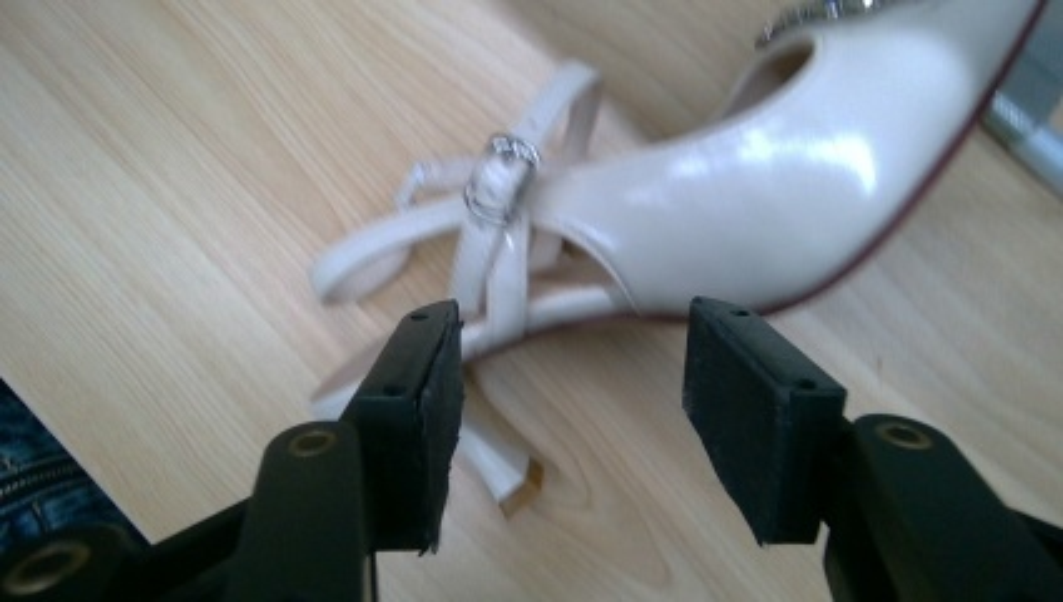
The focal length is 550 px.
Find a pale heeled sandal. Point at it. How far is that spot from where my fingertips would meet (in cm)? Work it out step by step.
Where the fingertips would meet: at (573, 332), depth ≈ 11.2 cm
Pale heeled sandal: at (735, 214), depth ≈ 11.9 cm
Ahead = object depth − fingertip depth = 11.9 − 11.2 = 0.7 cm
Right of the fingertips ≈ 3.6 cm
Down from the fingertips ≈ -2.5 cm
Total distance = √(ahead² + right² + down²) = √(0.7² + 3.6² + (-2.5)²) = 4.4 cm
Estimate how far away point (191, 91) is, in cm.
19.9
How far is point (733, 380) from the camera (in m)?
0.083
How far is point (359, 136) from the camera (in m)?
0.196
